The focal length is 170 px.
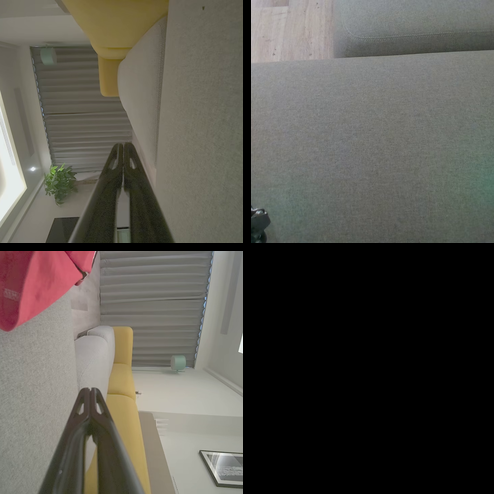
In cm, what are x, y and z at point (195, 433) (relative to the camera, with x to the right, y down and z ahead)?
(92.3, 78.1, 226.3)

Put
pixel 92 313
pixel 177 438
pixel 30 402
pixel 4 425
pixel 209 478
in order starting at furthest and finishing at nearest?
pixel 92 313 > pixel 177 438 > pixel 209 478 > pixel 30 402 > pixel 4 425

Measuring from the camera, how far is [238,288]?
10.473 feet

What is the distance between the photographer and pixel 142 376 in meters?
3.41

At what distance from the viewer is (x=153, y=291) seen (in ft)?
11.56

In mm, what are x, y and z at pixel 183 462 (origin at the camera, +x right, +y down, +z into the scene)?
(641, 942, 1809)

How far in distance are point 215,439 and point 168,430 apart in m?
0.56

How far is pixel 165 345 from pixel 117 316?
1229mm

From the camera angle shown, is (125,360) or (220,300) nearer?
(125,360)

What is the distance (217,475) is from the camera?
1.66m

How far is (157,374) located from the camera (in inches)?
138.99

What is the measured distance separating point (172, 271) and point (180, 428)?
115.49 inches

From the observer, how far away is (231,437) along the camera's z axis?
7.397 feet

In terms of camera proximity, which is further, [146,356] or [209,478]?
[146,356]

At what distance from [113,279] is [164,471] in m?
3.40

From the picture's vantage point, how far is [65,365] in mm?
287

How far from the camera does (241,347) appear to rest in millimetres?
3020

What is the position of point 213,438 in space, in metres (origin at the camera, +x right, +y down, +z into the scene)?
(1.118, 0.816, 2.206)

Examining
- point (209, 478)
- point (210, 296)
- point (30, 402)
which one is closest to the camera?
point (30, 402)

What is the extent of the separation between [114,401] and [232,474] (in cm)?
130.9

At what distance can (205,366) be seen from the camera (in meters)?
4.02

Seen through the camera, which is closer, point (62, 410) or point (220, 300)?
point (62, 410)

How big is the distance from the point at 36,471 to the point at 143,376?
327.5 centimetres
